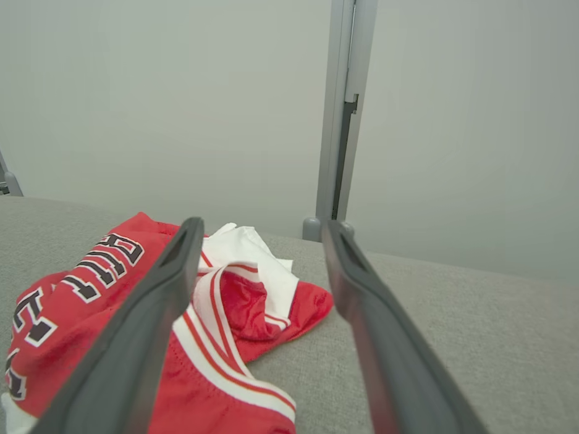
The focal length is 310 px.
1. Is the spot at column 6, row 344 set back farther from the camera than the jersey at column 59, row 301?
Yes
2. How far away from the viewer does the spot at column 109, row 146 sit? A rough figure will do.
Around 71 cm
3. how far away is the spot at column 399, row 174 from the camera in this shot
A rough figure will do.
Around 57 cm
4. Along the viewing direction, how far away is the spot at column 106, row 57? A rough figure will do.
Around 60 cm
